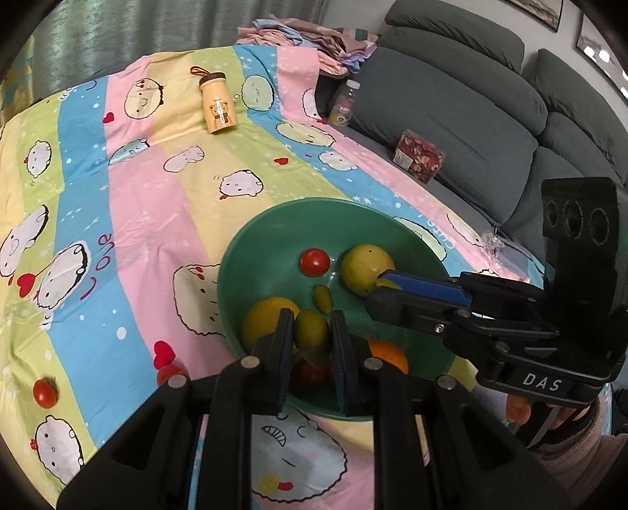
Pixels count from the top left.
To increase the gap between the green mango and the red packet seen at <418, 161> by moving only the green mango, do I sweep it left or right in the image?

left

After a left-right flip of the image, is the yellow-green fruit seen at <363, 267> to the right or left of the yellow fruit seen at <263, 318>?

left

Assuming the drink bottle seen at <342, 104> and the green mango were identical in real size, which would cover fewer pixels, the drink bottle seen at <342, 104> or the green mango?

the drink bottle

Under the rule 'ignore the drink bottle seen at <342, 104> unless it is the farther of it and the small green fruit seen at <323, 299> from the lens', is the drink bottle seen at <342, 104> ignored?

no

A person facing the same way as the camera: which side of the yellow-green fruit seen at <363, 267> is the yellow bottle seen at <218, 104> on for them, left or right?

left

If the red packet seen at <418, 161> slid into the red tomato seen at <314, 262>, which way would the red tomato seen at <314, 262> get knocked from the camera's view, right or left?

left

